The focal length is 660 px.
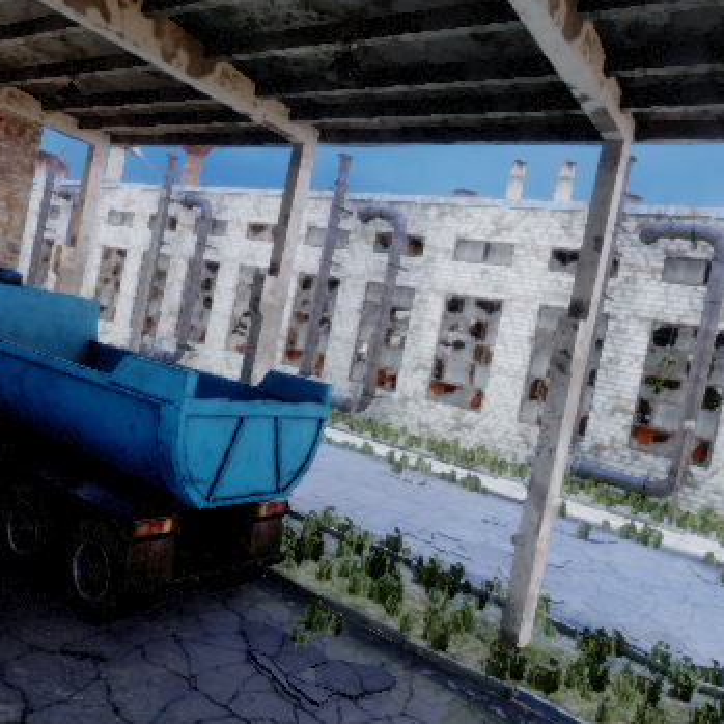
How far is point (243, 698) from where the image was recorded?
23.5 ft

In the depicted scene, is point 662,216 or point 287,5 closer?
point 287,5

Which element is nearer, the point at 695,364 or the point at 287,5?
the point at 287,5

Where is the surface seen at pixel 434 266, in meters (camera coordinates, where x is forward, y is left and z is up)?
(31.69, -3.38, 4.58)

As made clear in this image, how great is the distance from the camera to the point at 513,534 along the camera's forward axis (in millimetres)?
16725

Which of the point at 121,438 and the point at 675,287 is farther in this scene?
the point at 675,287

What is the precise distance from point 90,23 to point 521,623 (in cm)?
1049

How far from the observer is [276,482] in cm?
896

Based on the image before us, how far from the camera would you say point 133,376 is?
768 centimetres

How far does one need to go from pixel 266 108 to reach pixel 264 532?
7.47 meters

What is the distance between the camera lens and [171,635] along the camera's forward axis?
8.12m

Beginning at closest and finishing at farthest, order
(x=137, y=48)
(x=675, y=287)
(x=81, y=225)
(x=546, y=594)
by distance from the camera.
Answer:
(x=137, y=48) < (x=546, y=594) < (x=81, y=225) < (x=675, y=287)

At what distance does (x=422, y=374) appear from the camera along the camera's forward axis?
31617 millimetres

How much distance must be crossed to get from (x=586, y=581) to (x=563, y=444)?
5514 millimetres

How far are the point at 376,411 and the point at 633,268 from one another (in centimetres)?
1324

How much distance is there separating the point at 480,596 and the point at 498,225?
844 inches

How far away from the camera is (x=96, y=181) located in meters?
16.9

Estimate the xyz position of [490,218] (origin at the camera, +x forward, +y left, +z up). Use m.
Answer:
(30.36, -5.78, 6.55)

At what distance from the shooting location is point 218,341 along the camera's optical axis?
128 ft

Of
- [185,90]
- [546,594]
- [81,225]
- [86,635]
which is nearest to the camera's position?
[86,635]

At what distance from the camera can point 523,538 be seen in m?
9.87

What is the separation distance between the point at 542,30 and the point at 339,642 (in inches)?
308

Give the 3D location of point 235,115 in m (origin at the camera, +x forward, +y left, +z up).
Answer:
(13.22, 2.59, 5.02)
